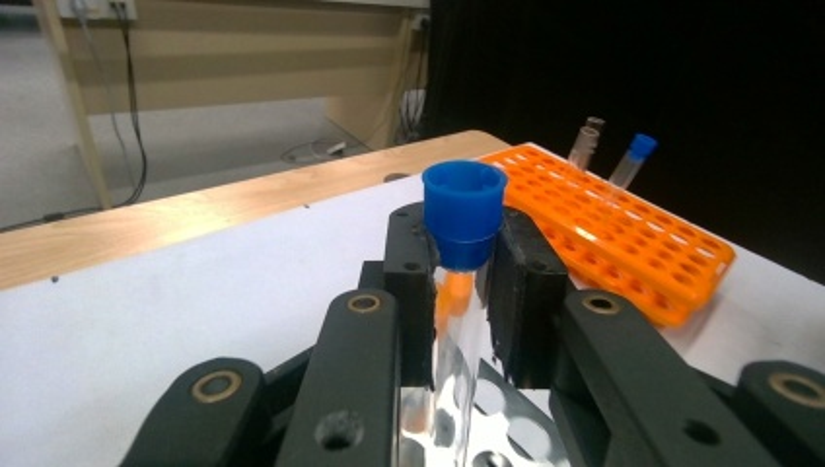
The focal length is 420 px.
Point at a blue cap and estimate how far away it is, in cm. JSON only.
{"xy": [471, 232], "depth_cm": 9.4}
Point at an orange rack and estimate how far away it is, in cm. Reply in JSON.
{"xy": [641, 253], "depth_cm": 35.4}
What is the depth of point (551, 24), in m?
1.198
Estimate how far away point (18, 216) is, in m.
1.321
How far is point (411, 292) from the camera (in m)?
0.081
